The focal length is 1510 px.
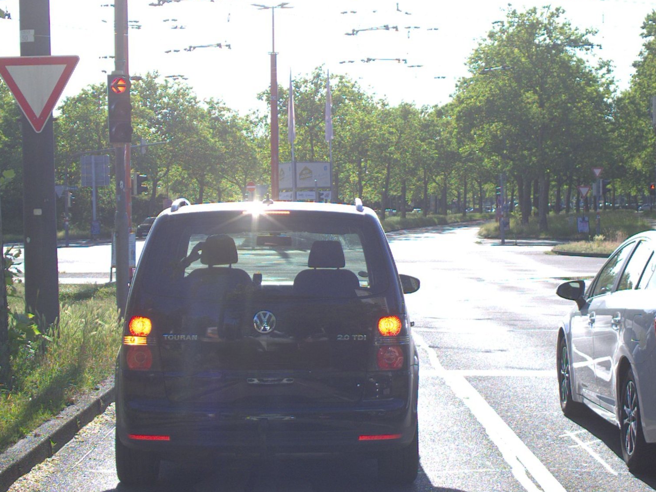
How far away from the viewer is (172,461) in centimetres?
833

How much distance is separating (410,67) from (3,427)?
29865 mm

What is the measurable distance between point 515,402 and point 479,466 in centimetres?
338

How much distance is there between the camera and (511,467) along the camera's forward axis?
933cm

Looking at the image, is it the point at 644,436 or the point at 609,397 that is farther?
the point at 609,397

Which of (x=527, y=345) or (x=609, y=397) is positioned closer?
(x=609, y=397)

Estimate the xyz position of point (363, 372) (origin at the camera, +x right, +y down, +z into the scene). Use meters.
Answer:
(0.19, 0.67, 8.02)

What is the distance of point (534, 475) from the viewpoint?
8.83 metres

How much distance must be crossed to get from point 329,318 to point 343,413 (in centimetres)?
51

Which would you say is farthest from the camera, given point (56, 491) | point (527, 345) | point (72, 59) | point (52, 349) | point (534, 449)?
point (527, 345)

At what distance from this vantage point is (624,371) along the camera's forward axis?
9.60 metres

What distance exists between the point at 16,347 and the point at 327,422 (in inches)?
201

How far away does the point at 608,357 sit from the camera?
1024 centimetres

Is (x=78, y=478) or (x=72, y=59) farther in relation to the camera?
(x=72, y=59)

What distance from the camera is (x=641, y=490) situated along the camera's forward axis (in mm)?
8647

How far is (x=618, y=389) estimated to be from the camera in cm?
989

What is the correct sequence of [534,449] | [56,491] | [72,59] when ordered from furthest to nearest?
[72,59] > [534,449] > [56,491]

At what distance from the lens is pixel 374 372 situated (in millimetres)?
7972

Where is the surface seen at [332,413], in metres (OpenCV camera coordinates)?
(0.02, 0.88, 7.96)

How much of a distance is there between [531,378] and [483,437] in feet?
13.2

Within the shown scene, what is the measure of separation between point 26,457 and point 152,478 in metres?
0.94

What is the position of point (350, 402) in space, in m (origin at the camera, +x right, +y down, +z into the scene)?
(0.12, 0.83, 8.04)

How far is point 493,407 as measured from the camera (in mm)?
12397
